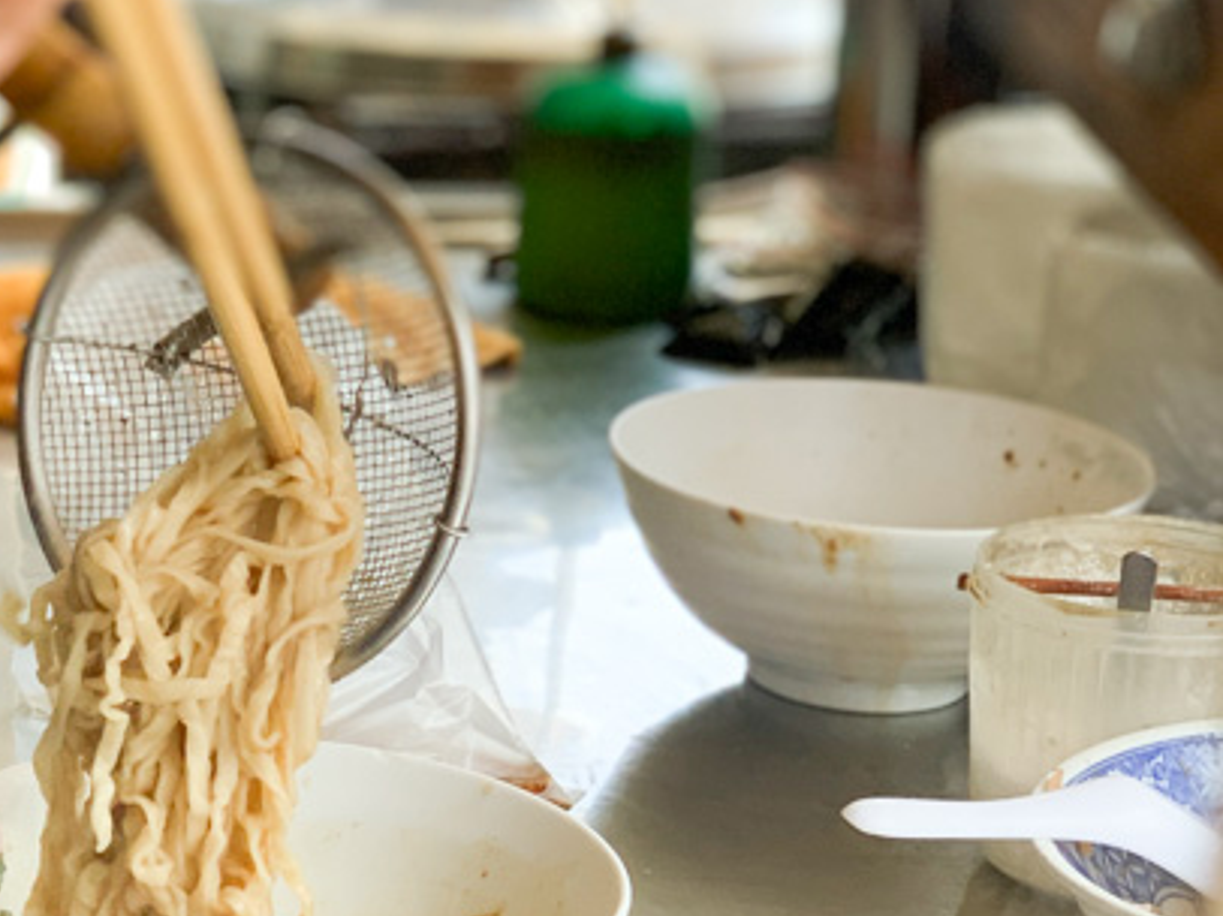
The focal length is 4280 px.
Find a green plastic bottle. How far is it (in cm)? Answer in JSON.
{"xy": [609, 188], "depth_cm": 198.0}
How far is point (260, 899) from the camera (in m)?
1.211
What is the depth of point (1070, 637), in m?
1.376
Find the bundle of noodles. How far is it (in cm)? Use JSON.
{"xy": [194, 709], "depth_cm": 120.3}
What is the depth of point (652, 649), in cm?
158.4
